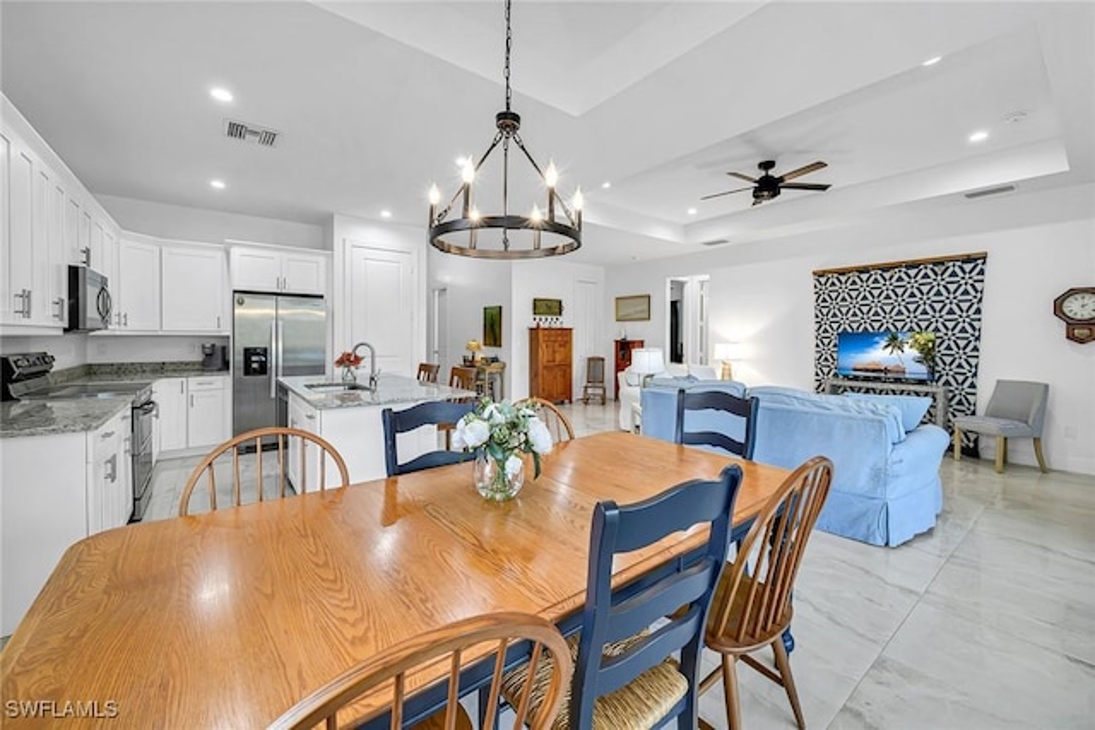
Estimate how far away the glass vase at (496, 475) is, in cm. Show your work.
Opposite edges: (473, 477), (525, 477)
True size ≈ 16.7 cm
Apparent size = 525 − 473 = 52 px
Focal length ≈ 470 px
Depth = focal length × true size / apparent size = 470 × 16.7 / 52 = 150.9 cm
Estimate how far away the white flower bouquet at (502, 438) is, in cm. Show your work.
Opposite edges: (452, 440), (553, 440)
True size ≈ 31.3 cm
Apparent size = 553 − 452 = 101 px
Depth = focal length × true size / apparent size = 470 × 31.3 / 101 = 145.7 cm
